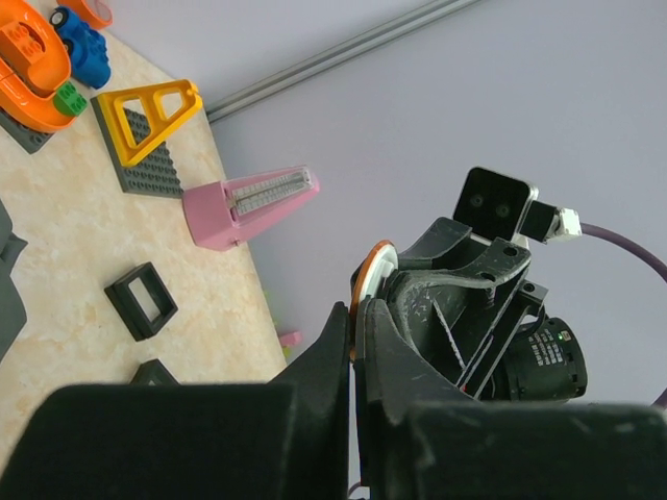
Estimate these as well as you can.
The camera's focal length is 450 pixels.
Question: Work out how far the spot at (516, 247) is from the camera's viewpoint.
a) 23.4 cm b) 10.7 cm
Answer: a) 23.4 cm

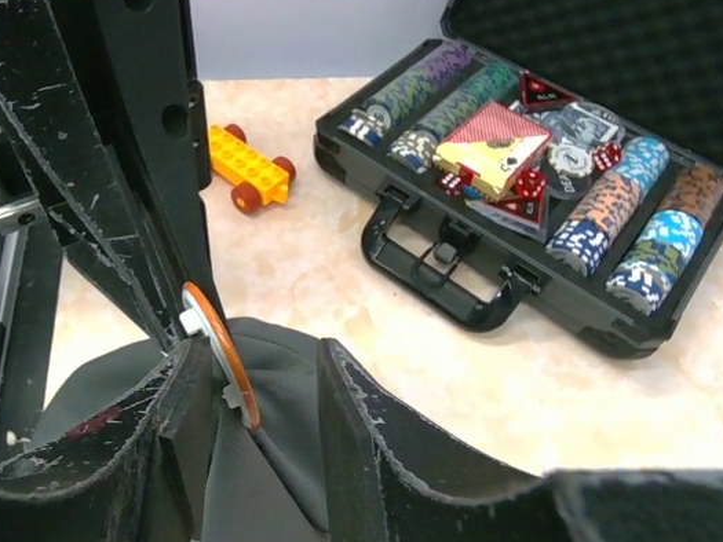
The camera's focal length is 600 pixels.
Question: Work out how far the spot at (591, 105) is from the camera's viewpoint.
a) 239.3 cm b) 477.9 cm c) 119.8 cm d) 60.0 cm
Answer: d) 60.0 cm

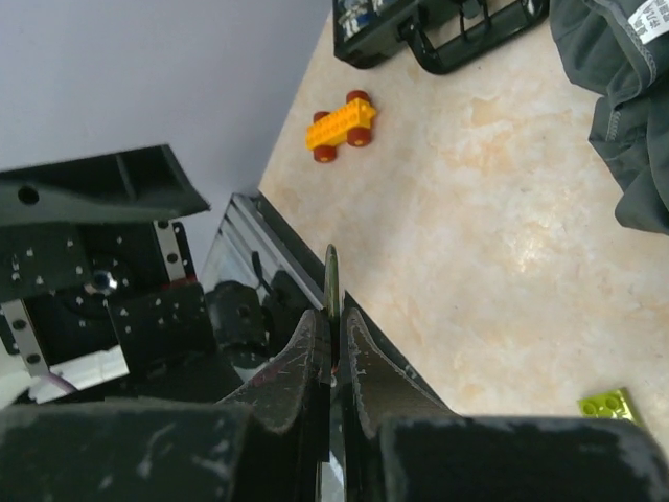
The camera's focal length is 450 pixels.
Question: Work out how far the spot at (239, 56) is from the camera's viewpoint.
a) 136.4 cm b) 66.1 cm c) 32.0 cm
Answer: b) 66.1 cm

